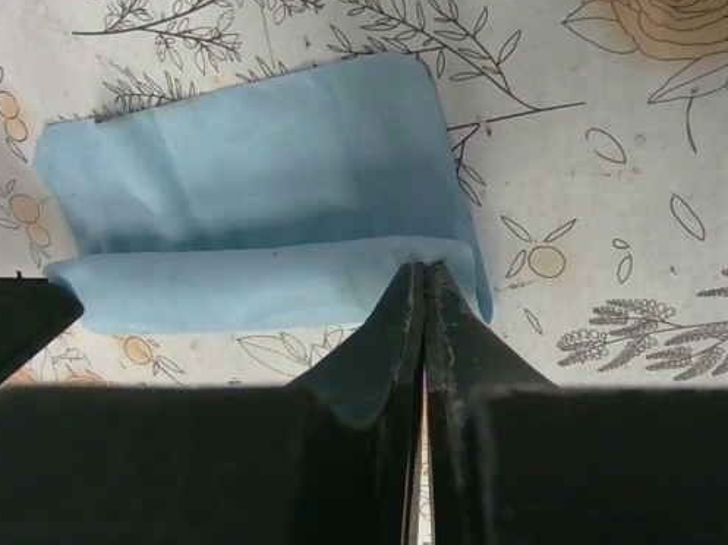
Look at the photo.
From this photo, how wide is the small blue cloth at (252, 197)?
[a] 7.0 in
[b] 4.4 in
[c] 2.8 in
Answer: c
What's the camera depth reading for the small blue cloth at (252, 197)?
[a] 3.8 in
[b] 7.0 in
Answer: b
